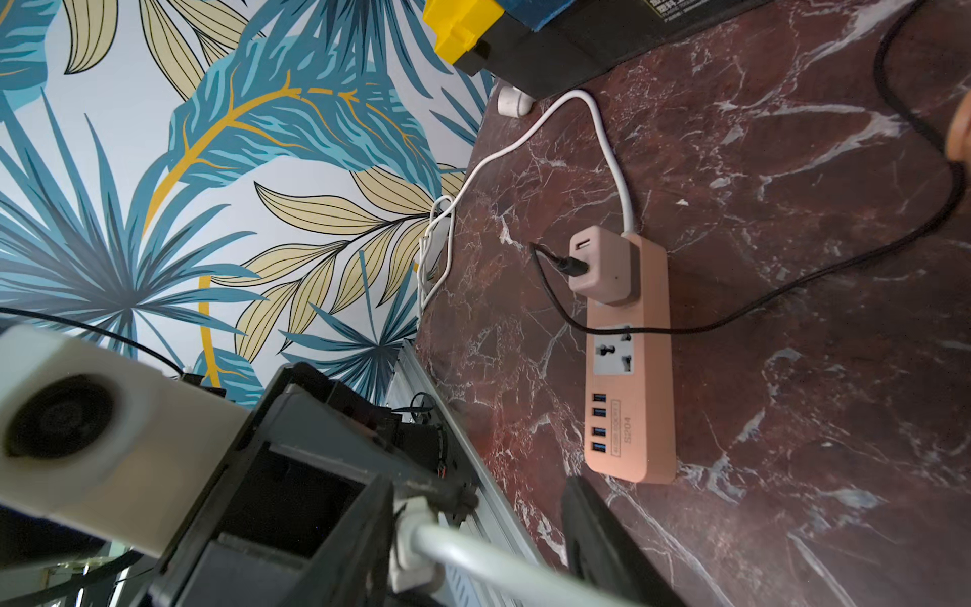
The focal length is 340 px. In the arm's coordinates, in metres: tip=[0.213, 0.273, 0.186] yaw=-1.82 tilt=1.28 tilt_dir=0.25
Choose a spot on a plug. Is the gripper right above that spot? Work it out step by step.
Plug: pixel (608, 254)
Going straight down, the gripper lands at: (770, 507)
Error right in the image ≈ -0.014 m
Error up in the image ≈ 0.134 m
Image right, in the arm's axes = (cos(yaw), sin(yaw)) = (cos(-1.82), sin(-1.82)) = (-0.247, -0.969)
Image up, in the arm's axes = (-sin(yaw), cos(yaw)) = (0.969, -0.247)
Move = error right · image right + error up · image up = -0.014 · (-0.247, -0.969) + 0.134 · (0.969, -0.247) = (0.133, -0.020) m
New position = tip + move = (0.213, 0.273) + (0.133, -0.020) = (0.346, 0.253) m
Distance to move = √(0.133² + (-0.020)²) = 0.134 m
Lined up (within 0.02 m)? 0.134 ≥ 0.02, so no
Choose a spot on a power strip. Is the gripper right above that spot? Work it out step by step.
Power strip: pixel (628, 416)
Going straight down, the gripper lands at: (770, 507)
Error right in the image ≈ -0.051 m
Error up in the image ≈ 0.049 m
Image right, in the arm's axes = (cos(yaw), sin(yaw)) = (cos(-1.82), sin(-1.82)) = (-0.247, -0.969)
Image up, in the arm's axes = (-sin(yaw), cos(yaw)) = (0.969, -0.247)
Move = error right · image right + error up · image up = -0.051 · (-0.247, -0.969) + 0.049 · (0.969, -0.247) = (0.060, 0.037) m
New position = tip + move = (0.213, 0.273) + (0.060, 0.037) = (0.273, 0.310) m
Distance to move = √(0.060² + 0.037²) = 0.070 m
Lined up (within 0.02 m)? 0.070 ≥ 0.02, so no
